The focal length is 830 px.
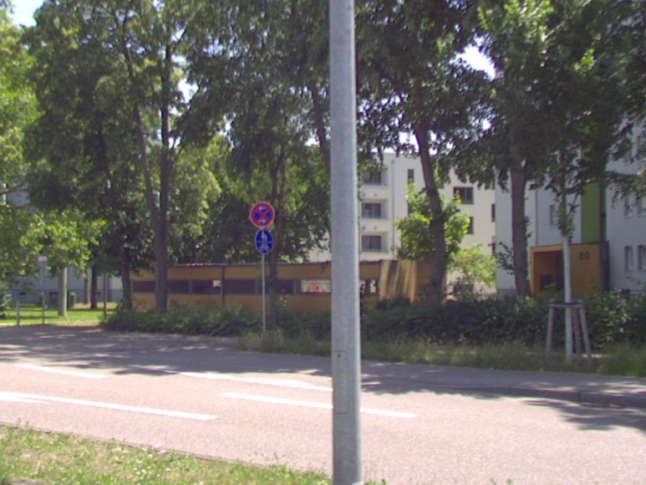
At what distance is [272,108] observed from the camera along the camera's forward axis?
2248 centimetres

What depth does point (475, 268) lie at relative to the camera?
59315 mm

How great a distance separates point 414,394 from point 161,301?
16899 mm

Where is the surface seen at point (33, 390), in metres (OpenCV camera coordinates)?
(-4.29, 2.13, 11.92)

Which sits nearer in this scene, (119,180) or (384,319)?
(384,319)

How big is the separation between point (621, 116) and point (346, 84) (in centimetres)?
1095

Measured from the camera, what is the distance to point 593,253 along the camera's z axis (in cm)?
4462

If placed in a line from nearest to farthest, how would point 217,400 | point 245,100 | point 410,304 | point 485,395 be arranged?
point 217,400, point 485,395, point 245,100, point 410,304

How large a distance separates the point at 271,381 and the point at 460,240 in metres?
24.8

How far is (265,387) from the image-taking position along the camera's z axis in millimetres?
12992

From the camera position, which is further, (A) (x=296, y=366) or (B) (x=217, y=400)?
(A) (x=296, y=366)

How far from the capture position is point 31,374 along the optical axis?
14603 millimetres

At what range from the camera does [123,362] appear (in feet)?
58.9

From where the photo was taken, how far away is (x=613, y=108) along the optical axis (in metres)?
14.5

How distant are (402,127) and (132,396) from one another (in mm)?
12455

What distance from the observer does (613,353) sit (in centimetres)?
1489

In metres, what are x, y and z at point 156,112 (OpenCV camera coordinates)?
(-5.90, -4.48, 29.22)

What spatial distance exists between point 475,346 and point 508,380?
247 inches

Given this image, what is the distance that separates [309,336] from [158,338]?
225 inches

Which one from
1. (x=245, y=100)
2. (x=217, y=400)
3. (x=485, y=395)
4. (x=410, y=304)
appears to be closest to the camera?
(x=217, y=400)

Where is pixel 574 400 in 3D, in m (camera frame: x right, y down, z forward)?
(3.47, 2.15, 12.06)

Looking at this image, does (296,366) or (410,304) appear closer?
(296,366)

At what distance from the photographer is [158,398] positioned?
36.6 ft
